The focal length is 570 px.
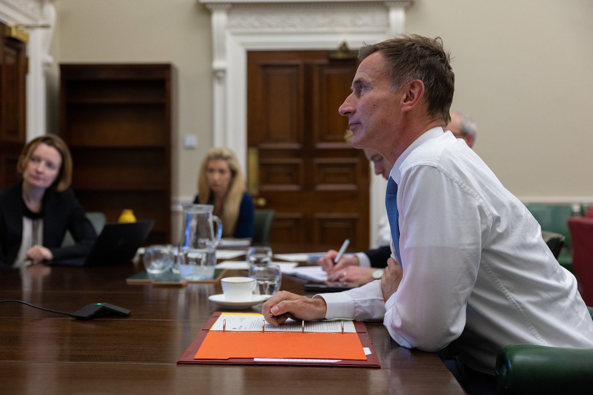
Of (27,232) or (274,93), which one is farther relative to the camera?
(274,93)

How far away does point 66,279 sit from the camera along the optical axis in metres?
1.89

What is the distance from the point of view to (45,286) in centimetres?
174

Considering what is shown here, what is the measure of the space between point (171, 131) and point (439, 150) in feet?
13.2

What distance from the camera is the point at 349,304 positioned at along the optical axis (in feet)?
4.15

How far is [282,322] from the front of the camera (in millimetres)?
1184

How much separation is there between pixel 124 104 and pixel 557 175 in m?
3.87

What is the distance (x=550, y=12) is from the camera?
16.5ft

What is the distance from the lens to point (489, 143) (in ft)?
16.6

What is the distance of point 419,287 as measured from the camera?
1.03 metres

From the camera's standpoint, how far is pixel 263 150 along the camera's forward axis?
5164mm

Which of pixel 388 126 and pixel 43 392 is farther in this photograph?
pixel 388 126

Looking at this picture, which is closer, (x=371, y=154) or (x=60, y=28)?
(x=371, y=154)

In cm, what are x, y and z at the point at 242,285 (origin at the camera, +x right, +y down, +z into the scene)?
(-13, 22, 140)

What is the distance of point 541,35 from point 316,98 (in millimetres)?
2028

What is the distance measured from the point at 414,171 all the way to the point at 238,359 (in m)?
0.46

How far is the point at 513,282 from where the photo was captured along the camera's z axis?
114 centimetres

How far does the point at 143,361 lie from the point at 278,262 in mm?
1411

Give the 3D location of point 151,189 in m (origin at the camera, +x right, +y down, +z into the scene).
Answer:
(-1.25, -0.07, 4.92)

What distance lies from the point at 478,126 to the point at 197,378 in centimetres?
460

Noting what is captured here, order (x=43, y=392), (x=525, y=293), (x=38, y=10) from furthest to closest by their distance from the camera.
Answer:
(x=38, y=10) > (x=525, y=293) > (x=43, y=392)

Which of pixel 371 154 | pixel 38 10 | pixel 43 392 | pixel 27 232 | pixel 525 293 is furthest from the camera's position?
pixel 38 10

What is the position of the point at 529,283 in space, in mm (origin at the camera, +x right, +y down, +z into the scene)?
(461, 171, 1140)
